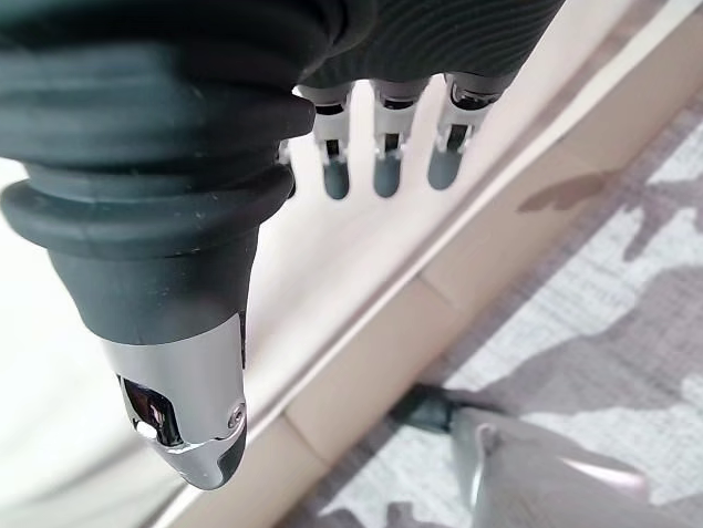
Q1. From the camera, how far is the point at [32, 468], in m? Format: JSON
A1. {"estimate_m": 0.229}

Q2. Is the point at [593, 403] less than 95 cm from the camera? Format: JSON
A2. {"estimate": true}

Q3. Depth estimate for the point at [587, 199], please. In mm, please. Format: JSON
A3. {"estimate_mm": 404}

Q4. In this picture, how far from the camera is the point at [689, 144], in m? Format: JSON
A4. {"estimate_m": 0.637}

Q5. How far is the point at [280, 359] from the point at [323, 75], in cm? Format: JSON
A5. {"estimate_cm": 25.3}

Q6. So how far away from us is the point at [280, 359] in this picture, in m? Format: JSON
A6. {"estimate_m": 0.309}

